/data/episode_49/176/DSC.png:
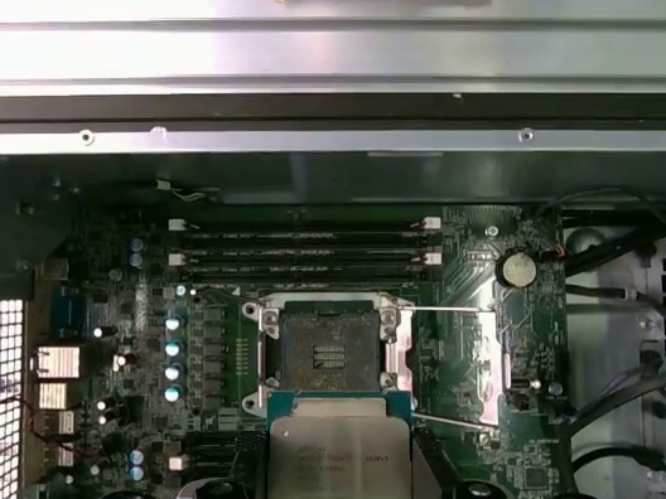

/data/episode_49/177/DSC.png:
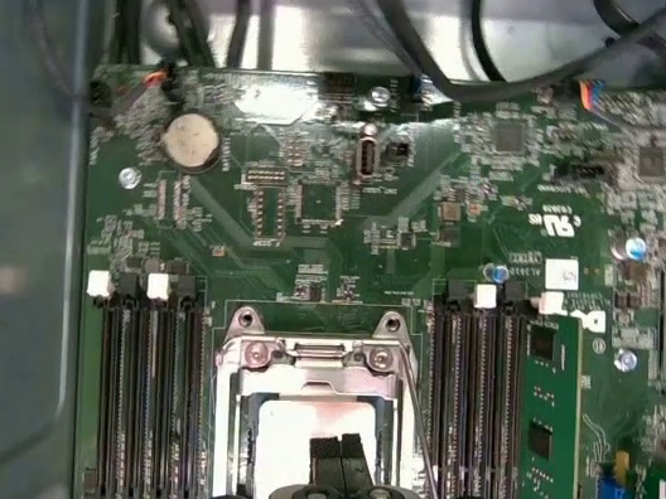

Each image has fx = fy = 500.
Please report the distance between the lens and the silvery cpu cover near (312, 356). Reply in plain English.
Depth: 7.3 inches.
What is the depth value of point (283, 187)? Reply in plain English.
Close to 7.6 inches.
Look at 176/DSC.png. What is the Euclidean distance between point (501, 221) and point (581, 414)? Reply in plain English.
They're about 4.6 inches apart.
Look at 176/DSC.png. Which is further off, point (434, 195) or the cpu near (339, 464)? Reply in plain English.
Point (434, 195) is deeper.
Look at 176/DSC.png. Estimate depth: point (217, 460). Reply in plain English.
That's 11.2 inches.
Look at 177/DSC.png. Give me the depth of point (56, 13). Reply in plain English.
Roughly 6.4 inches.
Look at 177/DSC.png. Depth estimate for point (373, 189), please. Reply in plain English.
7.7 inches from the camera.
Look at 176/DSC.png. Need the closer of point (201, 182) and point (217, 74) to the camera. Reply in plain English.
The closer one is point (201, 182).
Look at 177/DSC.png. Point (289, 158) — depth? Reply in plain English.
About 7.6 inches from the camera.
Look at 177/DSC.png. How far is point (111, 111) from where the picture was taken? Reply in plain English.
Estimated at 7.1 inches.
